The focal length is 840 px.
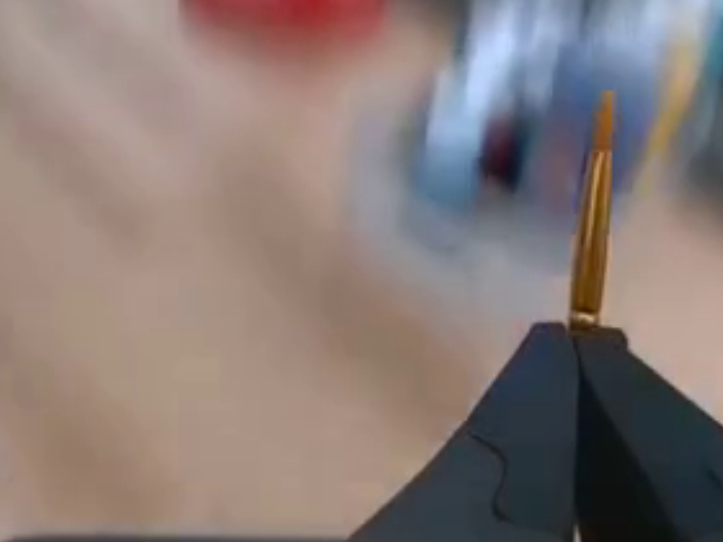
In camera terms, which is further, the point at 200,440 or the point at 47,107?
the point at 47,107

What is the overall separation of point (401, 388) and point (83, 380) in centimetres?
13.3

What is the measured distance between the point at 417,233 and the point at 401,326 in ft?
0.15

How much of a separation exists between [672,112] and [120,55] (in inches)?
13.13

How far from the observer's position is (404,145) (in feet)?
1.25

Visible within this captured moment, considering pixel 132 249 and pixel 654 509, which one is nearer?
pixel 654 509

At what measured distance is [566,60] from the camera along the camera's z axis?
0.35 metres

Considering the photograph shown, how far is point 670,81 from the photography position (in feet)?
1.17

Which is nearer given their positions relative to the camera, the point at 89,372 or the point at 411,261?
the point at 89,372

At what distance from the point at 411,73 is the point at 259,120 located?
0.12m

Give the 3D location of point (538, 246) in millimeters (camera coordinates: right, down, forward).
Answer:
(78, -11, 358)

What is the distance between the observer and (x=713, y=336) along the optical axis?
1.411 feet

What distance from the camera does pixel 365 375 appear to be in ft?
1.28

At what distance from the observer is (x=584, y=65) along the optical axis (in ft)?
1.12

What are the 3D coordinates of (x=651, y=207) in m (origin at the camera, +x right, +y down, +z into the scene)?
(0.181, -0.039, 0.501)

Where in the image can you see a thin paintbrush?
[592, 223]

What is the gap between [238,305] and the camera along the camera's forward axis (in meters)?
0.41

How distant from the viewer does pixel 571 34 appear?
363mm
